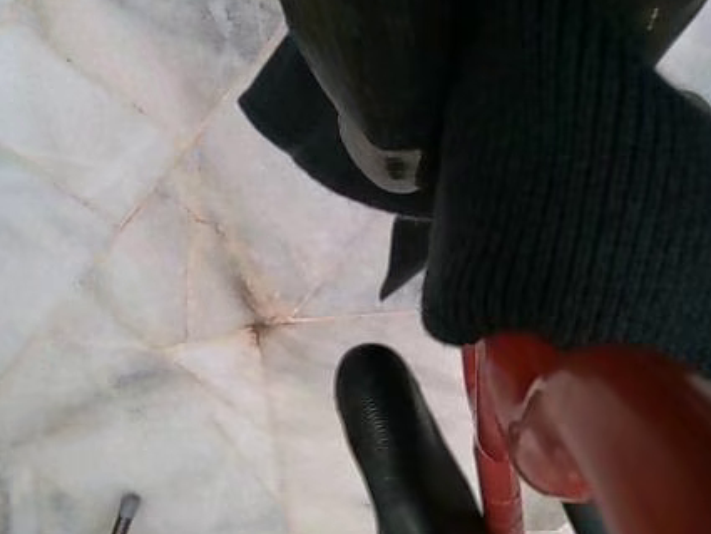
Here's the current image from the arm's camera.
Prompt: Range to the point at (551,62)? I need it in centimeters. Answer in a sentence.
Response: It's roughly 5.8 cm from the lens.

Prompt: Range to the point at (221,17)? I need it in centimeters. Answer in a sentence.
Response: It's roughly 77.2 cm from the lens.

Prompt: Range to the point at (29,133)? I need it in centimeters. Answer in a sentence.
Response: It's roughly 85.1 cm from the lens.

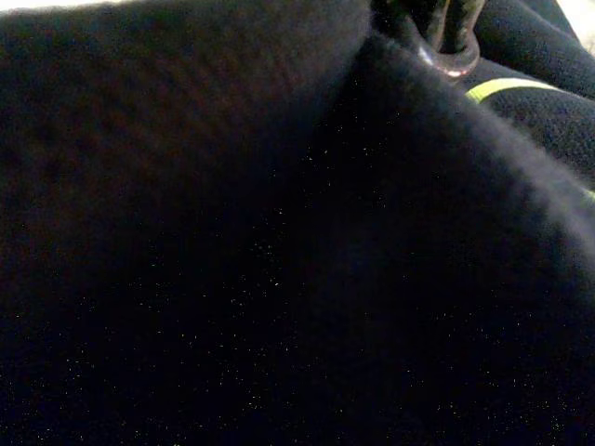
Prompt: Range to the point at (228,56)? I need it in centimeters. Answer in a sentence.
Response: It's roughly 6.9 cm from the lens.

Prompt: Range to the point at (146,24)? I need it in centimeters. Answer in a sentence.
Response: It's roughly 5.8 cm from the lens.

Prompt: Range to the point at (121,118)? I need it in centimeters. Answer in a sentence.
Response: It's roughly 5.7 cm from the lens.

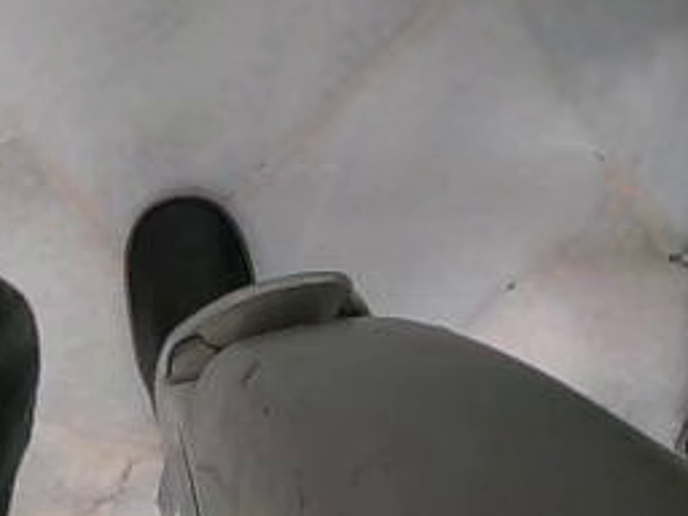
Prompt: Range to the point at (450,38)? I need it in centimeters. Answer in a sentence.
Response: It's roughly 58.9 cm from the lens.

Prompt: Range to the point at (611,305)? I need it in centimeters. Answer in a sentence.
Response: It's roughly 62.6 cm from the lens.

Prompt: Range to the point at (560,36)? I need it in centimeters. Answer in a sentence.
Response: It's roughly 59.8 cm from the lens.

